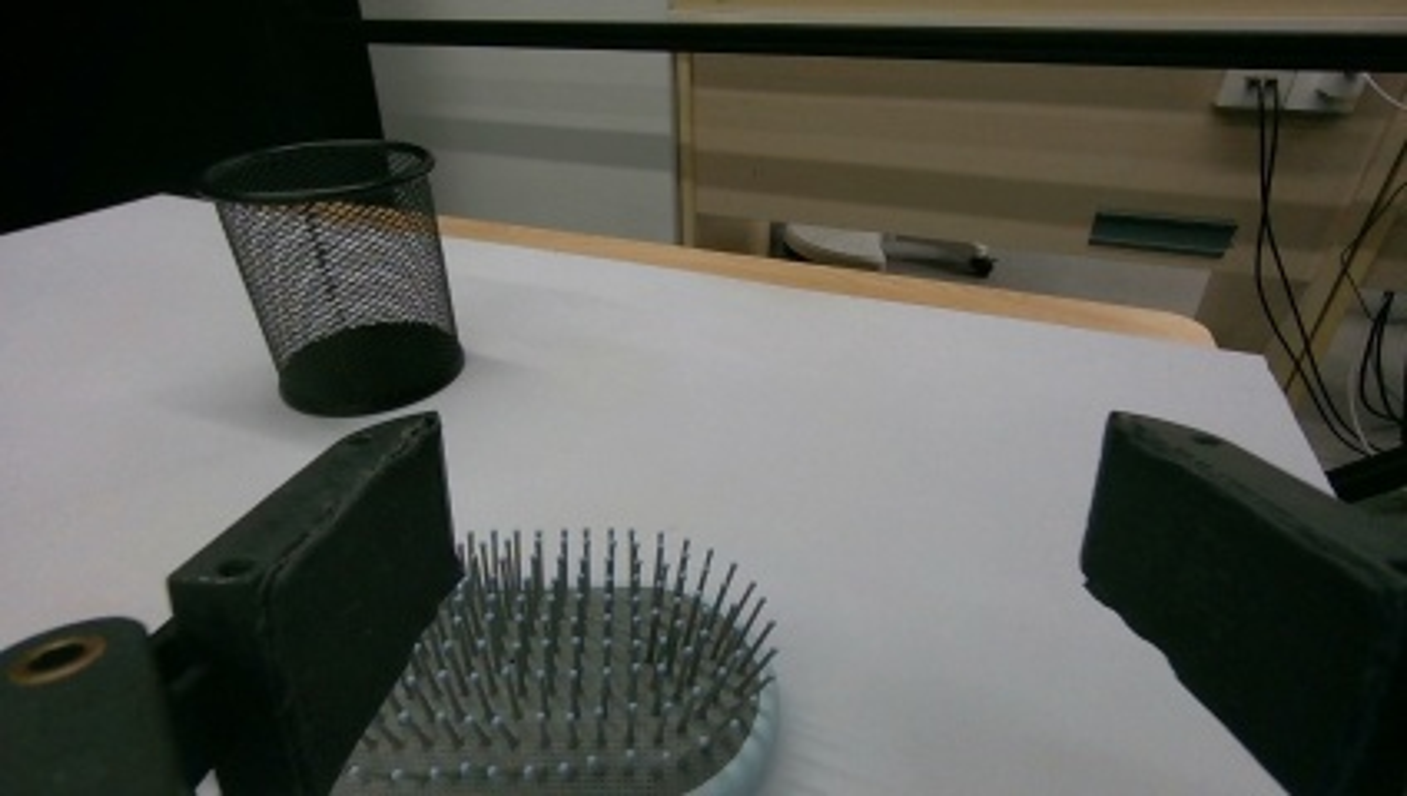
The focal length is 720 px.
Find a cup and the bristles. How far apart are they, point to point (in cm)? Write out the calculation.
Cup: pixel (340, 276), depth ≈ 28.2 cm
Bristles: pixel (572, 661), depth ≈ 18.9 cm
Difference in the image plane ≈ 15.9 cm
Depth difference = 28.2 − 18.9 = 9.3 cm
Total distance = √(difference in the image plane² + depth difference²) = √(15.9² + 9.3²) = 18.4 cm
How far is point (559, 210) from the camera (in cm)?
164.8
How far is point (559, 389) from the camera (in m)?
0.327
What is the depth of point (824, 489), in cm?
26.2
